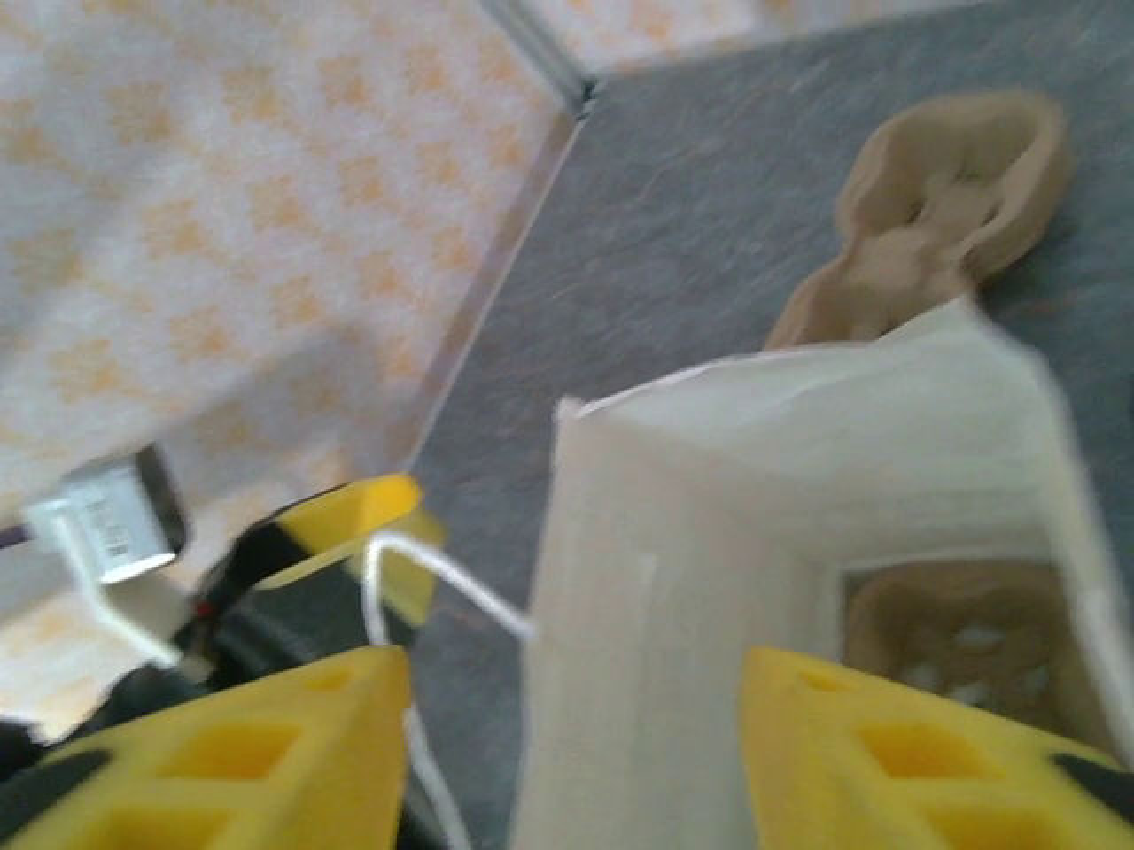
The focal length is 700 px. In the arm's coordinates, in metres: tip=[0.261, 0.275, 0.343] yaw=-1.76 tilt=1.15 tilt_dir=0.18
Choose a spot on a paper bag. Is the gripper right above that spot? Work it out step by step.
Paper bag: at (709, 567)
Where the gripper would land: (1029, 805)
Error right in the image ≈ -0.055 m
Error up in the image ≈ 0.073 m
Image right, in the arm's axes = (cos(yaw), sin(yaw)) = (cos(-1.76), sin(-1.76)) = (-0.188, -0.982)
Image up, in the arm's axes = (-sin(yaw), cos(yaw)) = (0.982, -0.188)
Move = error right * image right + error up * image up = -0.055 * (-0.188, -0.982) + 0.073 * (0.982, -0.188) = (0.082, 0.040) m
New position = tip + move = (0.261, 0.275) + (0.082, 0.040) = (0.343, 0.315) m
Length of the move = sqrt(0.082^2 + 0.040^2) = 0.091 m
Lined up (within 0.02 m)? 0.091 >= 0.02, so no
